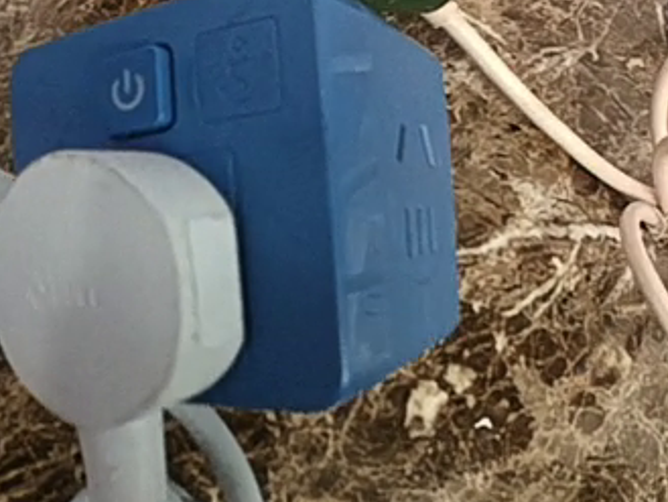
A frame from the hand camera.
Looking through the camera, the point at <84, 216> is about 8.0 cm away.
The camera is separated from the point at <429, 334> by 11.5 cm.
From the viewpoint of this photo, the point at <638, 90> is 28.0 cm away.
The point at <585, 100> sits 25.6 cm from the camera.
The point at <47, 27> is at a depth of 15.7 cm.
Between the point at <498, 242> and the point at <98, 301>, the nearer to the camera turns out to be the point at <98, 301>.
